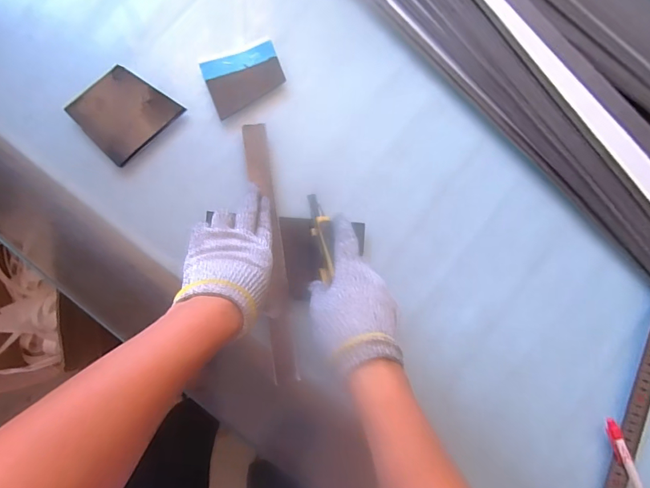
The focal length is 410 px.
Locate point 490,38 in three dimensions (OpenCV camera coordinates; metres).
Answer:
(0.200, -0.249, 0.532)

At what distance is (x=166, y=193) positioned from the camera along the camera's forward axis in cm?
47.2

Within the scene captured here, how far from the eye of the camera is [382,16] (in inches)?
20.92

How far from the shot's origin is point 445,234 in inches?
19.66

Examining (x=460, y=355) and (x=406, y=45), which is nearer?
(x=460, y=355)

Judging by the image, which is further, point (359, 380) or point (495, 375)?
point (495, 375)

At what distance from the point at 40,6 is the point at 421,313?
590 mm

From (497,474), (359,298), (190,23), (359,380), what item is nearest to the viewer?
(359,380)

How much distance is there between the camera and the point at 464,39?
0.53 m

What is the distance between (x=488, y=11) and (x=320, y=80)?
0.22m

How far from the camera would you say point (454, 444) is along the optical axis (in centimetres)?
45.9

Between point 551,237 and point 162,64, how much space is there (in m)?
0.51

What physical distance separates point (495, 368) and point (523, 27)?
16.33 inches

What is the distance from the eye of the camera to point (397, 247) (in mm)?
492

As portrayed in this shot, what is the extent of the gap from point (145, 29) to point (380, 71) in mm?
296

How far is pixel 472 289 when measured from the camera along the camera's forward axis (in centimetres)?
49.5

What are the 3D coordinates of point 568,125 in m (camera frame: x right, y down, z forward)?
(0.290, -0.141, 0.524)

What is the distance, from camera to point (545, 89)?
1.723ft

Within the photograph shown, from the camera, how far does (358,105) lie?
20.19 inches

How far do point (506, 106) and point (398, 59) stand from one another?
0.470ft

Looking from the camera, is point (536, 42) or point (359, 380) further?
point (536, 42)

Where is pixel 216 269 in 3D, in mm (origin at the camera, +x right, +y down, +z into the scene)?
(-98, 23, 361)

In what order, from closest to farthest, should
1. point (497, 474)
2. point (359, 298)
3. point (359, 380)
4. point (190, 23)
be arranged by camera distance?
point (359, 380) < point (359, 298) < point (497, 474) < point (190, 23)
